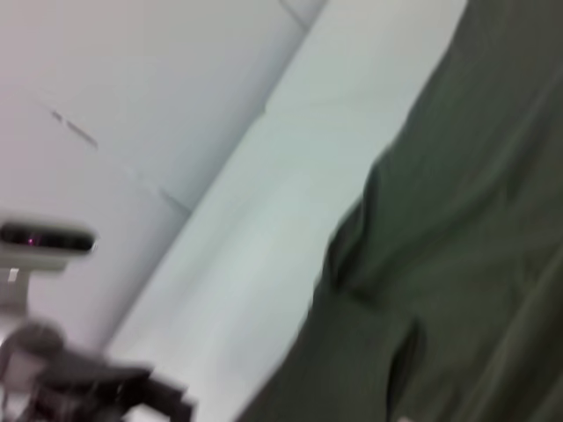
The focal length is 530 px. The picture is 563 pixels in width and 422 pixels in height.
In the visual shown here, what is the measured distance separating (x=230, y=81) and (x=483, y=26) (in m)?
0.491

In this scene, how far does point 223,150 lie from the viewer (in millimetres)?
947

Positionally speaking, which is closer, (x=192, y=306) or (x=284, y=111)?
(x=192, y=306)

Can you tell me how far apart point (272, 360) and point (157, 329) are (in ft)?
0.924

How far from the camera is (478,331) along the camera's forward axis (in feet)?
1.164

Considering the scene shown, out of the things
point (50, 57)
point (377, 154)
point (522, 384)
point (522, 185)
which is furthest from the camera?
point (50, 57)

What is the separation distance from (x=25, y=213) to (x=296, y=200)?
0.433m

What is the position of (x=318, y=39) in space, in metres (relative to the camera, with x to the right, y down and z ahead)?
(0.054, -0.291, 0.898)

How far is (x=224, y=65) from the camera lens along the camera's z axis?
92.8 cm

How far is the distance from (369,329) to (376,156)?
21.8cm

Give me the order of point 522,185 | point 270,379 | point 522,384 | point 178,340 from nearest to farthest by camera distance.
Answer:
point 522,384 → point 522,185 → point 270,379 → point 178,340

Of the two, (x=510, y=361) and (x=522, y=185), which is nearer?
(x=510, y=361)

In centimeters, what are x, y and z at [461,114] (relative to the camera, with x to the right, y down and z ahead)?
(16.2, -9.1, 49.8)

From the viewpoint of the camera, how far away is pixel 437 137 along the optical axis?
0.504 meters

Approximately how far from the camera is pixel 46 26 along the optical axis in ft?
2.605

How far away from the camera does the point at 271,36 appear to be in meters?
0.959

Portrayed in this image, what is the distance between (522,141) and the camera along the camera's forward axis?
419mm

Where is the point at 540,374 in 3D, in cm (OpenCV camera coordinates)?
(14.4, 9.2, 30.6)

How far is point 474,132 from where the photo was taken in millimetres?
471

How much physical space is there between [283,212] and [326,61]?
29.1 centimetres

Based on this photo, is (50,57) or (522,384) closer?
(522,384)

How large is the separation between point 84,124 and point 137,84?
106 mm

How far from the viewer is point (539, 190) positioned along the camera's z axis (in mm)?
384
